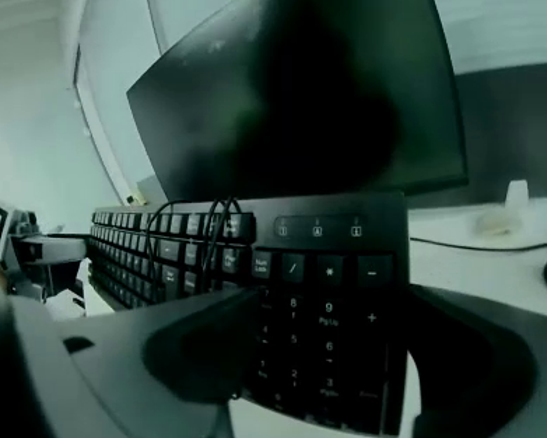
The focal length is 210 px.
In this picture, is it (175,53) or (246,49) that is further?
(175,53)

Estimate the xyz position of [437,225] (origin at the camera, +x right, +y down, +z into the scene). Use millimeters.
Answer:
(276, 22, 296)

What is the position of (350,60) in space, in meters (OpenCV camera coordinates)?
(0.084, -0.189, 0.197)

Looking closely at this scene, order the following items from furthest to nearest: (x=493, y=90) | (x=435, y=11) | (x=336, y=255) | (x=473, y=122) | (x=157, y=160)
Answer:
(x=157, y=160)
(x=473, y=122)
(x=493, y=90)
(x=435, y=11)
(x=336, y=255)

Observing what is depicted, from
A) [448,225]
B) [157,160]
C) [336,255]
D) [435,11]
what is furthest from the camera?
[157,160]

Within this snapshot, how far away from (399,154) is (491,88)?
0.178m

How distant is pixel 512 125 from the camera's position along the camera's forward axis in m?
0.159

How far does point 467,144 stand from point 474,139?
0.014m

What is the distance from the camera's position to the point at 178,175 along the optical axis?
0.456 m

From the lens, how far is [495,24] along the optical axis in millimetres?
113

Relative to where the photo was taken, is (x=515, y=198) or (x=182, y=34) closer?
(x=515, y=198)

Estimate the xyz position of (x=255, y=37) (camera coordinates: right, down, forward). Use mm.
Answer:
(-40, -246, 234)

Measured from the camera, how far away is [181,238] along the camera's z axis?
13.4 centimetres

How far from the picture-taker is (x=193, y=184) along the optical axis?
17.53 inches

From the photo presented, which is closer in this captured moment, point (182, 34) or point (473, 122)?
point (473, 122)

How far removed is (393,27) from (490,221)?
1.058 feet

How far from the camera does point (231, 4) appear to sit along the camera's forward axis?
221 mm

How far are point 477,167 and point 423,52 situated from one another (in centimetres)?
21.3

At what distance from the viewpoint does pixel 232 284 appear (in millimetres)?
111

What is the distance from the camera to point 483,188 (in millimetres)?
242

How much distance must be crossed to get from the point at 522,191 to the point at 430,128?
21.9cm

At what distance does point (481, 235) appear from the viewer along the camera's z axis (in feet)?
0.742

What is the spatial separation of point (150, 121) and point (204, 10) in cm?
33.6
